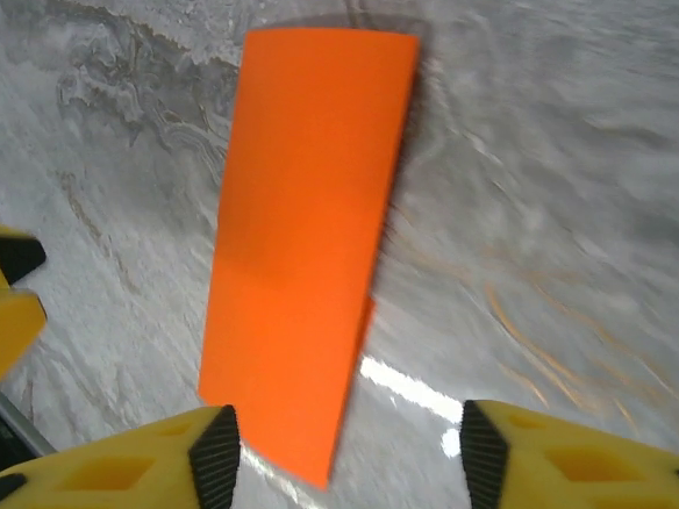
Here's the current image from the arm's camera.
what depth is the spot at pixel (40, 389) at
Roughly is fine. The spot at pixel (40, 389) has a depth from the camera of 371 mm.
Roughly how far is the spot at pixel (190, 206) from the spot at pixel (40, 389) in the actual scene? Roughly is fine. The distance from the spot at pixel (190, 206) to the spot at pixel (40, 389) is 249 mm.
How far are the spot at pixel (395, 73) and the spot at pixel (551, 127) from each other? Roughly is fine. Straight-line distance, the spot at pixel (395, 73) to the spot at pixel (551, 127): 58 mm.
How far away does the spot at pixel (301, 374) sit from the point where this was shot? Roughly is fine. From where the picture was taken, the spot at pixel (301, 374) is about 206 mm away.
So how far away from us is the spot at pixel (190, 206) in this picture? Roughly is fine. The spot at pixel (190, 206) has a depth from the camera of 244 mm.
